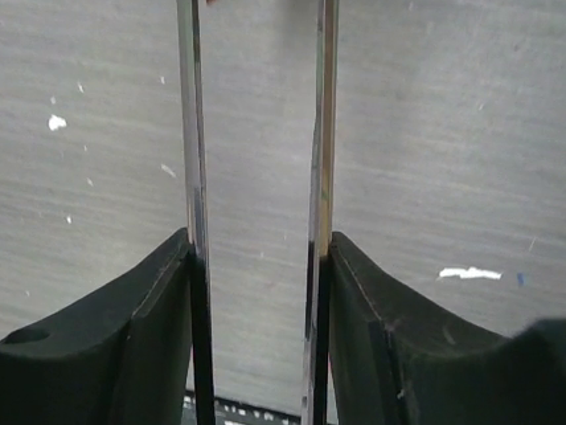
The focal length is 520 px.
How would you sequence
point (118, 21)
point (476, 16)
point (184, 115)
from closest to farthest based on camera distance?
point (476, 16) < point (118, 21) < point (184, 115)

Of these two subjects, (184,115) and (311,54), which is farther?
(184,115)

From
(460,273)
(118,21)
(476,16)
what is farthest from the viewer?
(460,273)

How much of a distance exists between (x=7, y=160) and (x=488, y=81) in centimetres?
25.6

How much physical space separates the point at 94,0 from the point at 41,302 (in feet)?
0.692

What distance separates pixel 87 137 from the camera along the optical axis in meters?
0.271

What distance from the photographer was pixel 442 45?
0.221m

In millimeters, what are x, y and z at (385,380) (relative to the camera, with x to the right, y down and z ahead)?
(13, 21, 68)

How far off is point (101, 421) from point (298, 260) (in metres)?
0.234

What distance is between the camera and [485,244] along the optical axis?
272 mm

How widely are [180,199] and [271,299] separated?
83 mm

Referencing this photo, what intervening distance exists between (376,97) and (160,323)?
173mm

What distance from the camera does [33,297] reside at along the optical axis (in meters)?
0.347

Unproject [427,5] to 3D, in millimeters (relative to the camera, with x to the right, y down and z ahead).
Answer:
(60, -86, 213)

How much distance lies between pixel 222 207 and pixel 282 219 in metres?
0.033

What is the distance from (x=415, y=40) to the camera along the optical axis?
0.221 m

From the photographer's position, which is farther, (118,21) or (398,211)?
(398,211)

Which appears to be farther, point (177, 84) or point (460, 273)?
point (460, 273)

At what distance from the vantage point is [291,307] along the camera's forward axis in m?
0.316

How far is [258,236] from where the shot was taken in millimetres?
291

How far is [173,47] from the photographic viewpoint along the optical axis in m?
0.237

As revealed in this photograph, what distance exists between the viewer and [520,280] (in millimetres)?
281

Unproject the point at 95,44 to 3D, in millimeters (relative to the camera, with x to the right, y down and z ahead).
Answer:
(-90, -81, 242)
